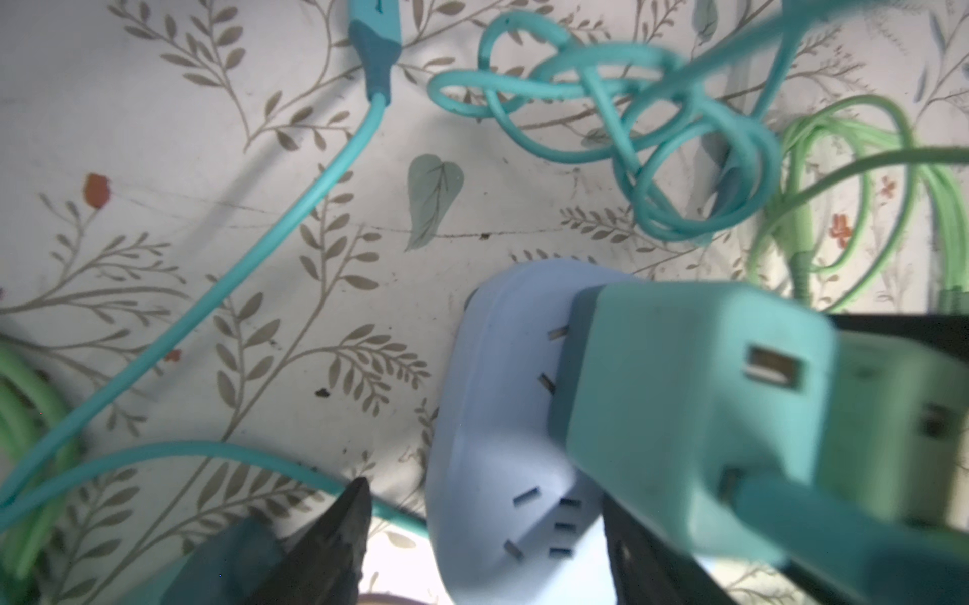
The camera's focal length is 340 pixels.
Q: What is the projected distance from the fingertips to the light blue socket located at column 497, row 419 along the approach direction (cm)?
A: 0.5 cm
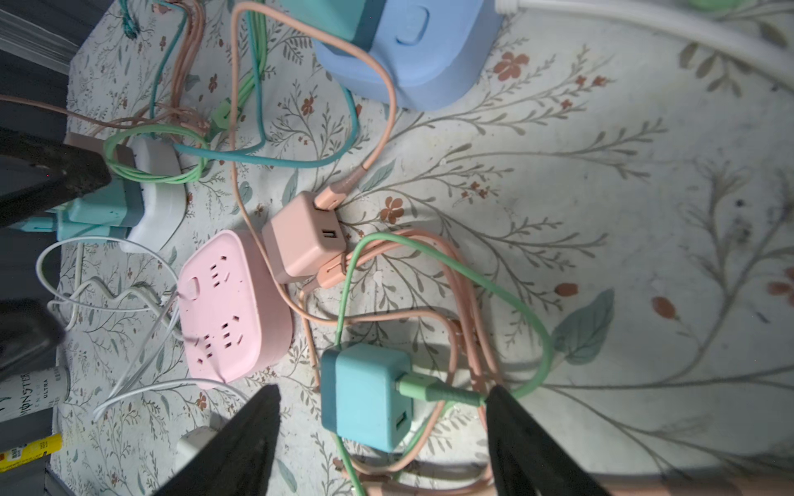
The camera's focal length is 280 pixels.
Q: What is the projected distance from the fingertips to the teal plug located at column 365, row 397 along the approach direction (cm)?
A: 2.9 cm
